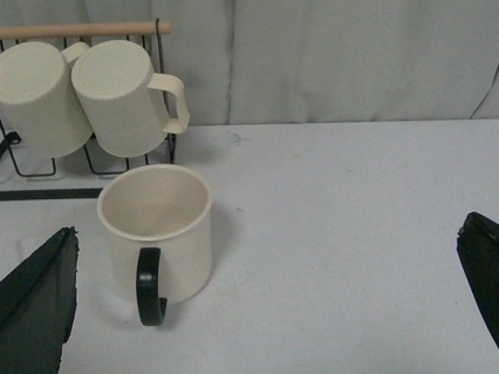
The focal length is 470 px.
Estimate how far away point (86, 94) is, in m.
0.418
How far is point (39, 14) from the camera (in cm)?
52.9
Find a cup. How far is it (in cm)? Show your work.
Pixel: (155, 208)
Opposite edges: (144, 167), (181, 300)
Apparent size = √((181 - 144)² + (300 - 167)²) = 138 px
Real size ≈ 11.9 cm
Depth = focal length · real size / apparent size = 470 · 11.9 / 138 = 40.5 cm
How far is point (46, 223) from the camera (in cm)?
48.5
